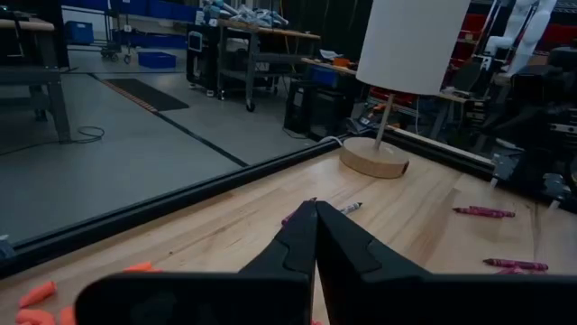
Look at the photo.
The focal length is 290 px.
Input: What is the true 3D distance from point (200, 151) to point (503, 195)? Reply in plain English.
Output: Measured in 3D, the distance from point (200, 151) to point (503, 195) is 7.4 feet.
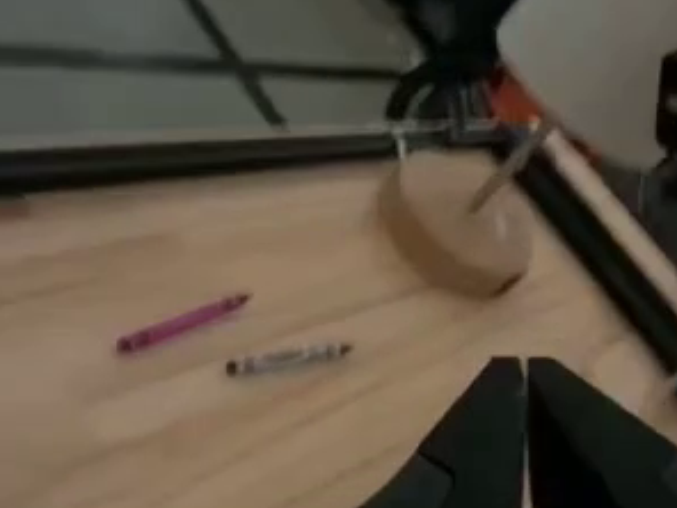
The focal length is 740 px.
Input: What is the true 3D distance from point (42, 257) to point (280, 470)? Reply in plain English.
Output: Measured in 3D, the distance from point (42, 257) to point (280, 470) is 0.6 feet.
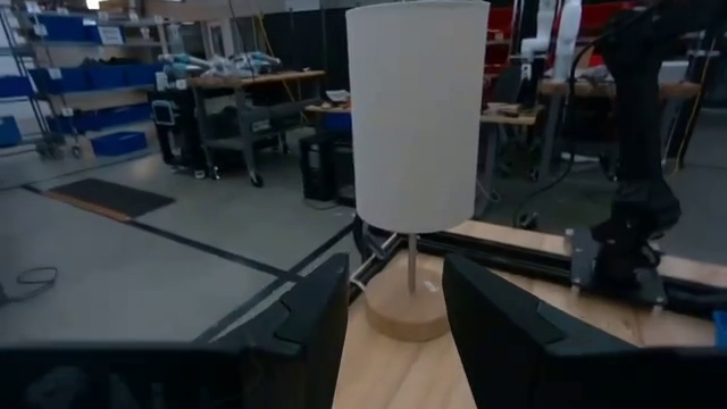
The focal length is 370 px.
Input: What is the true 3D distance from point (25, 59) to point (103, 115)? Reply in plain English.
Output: Measured in 3D, the distance from point (25, 59) to point (103, 115) is 3.0 feet.
